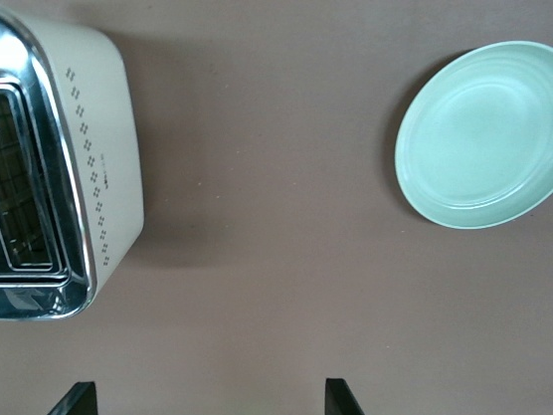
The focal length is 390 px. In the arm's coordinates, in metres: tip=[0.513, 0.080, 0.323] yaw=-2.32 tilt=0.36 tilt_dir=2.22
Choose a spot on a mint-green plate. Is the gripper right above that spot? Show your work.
Mint-green plate: pixel (477, 133)
Going straight down, the gripper lands at: (245, 176)
Error right in the image ≈ 0.262 m
Error up in the image ≈ 0.049 m
Image right, in the arm's axes = (cos(yaw), sin(yaw)) = (cos(-2.32), sin(-2.32)) = (-0.681, -0.732)
Image up, in the arm's axes = (-sin(yaw), cos(yaw)) = (0.732, -0.681)
Move = error right × image right + error up × image up = 0.262 × (-0.681, -0.732) + 0.049 × (0.732, -0.681) = (-0.143, -0.225) m
New position = tip + move = (0.513, 0.080) + (-0.143, -0.225) = (0.370, -0.145) m
Length of the move = √((-0.143)² + (-0.225)²) = 0.267 m
Lined up (within 0.02 m)? 0.267 ≥ 0.02, so no
